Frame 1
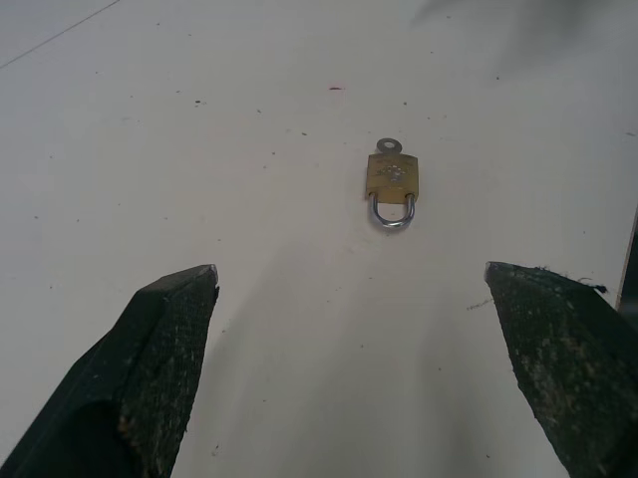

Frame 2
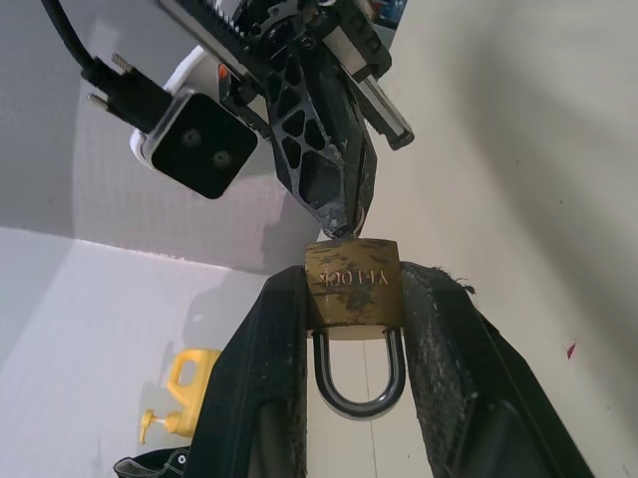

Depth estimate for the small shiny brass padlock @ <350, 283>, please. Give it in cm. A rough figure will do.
9 centimetres

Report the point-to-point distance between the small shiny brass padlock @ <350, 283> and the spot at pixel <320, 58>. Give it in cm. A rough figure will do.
7 centimetres

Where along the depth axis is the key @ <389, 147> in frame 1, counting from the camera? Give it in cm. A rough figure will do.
20 centimetres

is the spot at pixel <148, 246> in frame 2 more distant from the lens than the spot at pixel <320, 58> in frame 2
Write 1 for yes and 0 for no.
1

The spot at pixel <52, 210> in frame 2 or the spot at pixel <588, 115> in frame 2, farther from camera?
the spot at pixel <52, 210> in frame 2

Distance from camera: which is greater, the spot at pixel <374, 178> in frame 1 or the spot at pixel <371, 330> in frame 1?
the spot at pixel <374, 178> in frame 1

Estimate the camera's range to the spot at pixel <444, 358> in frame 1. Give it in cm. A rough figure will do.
14 centimetres

